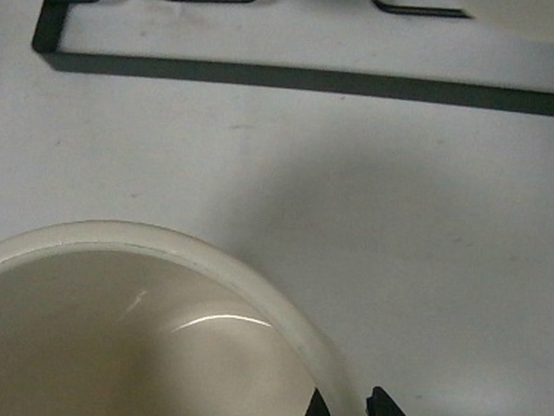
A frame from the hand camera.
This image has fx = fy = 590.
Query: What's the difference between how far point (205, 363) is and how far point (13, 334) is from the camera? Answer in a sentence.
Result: The difference in camera distance, point (205, 363) minus point (13, 334), is 0.045 metres.
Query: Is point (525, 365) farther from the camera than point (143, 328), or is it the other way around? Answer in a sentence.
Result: Between point (525, 365) and point (143, 328), the greater distance from the camera belongs to point (525, 365).
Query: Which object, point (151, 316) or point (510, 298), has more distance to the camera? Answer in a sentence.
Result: For point (151, 316) versus point (510, 298), the deeper object is point (510, 298).
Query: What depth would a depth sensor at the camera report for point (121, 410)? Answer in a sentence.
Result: Point (121, 410) appears at a camera distance of 0.148 metres.
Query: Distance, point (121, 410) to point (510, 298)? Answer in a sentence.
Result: Going straight from point (121, 410) to point (510, 298) covers 0.126 metres.
